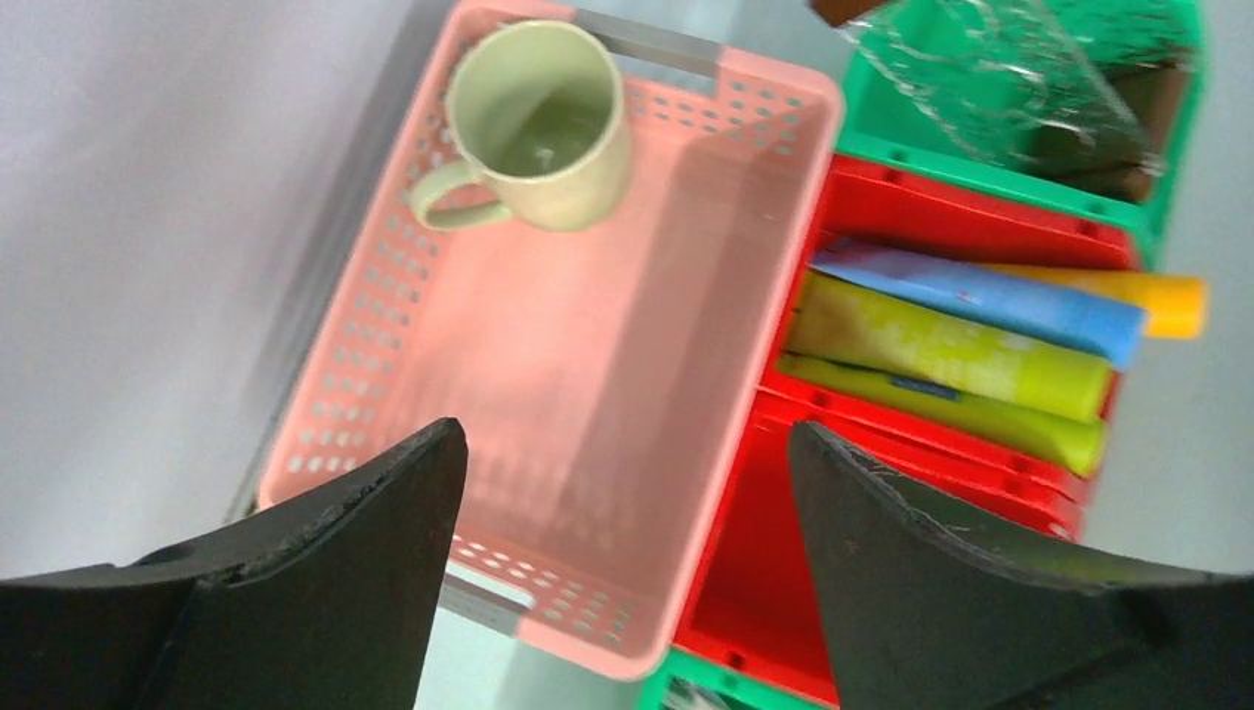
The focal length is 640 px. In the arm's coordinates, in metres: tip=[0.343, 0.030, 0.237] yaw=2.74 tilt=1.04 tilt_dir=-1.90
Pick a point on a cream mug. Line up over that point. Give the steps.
Cream mug: at (537, 117)
Spot straight below the gripper: (675, 453)
Error right in the picture: about -0.080 m
Error up in the picture: about 0.205 m
Picture right, in the arm's axes = (cos(yaw), sin(yaw)) = (cos(2.74), sin(2.74)) = (-0.920, 0.391)
Picture up, in the arm's axes = (-sin(yaw), cos(yaw)) = (-0.391, -0.920)
Move = error right * picture right + error up * picture up = -0.080 * (-0.920, 0.391) + 0.205 * (-0.391, -0.920) = (-0.007, -0.220) m
Goal = tip + move = (0.343, 0.030) + (-0.007, -0.220) = (0.336, -0.190) m
Distance to move = sqrt((-0.007)^2 + (-0.220)^2) = 0.220 m
Already lined up (within 0.02 m)? 0.220 >= 0.02, so no
